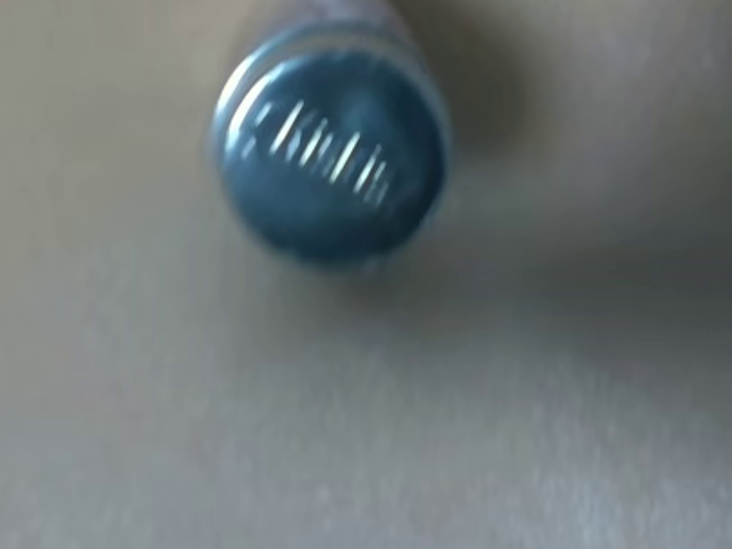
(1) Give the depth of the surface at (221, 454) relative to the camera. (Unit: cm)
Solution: 25.4 cm.
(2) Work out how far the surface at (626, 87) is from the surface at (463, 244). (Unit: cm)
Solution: 4.8 cm.
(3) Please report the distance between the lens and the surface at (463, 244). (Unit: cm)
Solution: 24.3 cm.
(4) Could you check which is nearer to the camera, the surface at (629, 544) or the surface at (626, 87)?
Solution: The surface at (626, 87).
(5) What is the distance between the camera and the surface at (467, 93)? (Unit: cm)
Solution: 23.1 cm.
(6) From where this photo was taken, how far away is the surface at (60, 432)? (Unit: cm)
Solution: 24.8 cm.
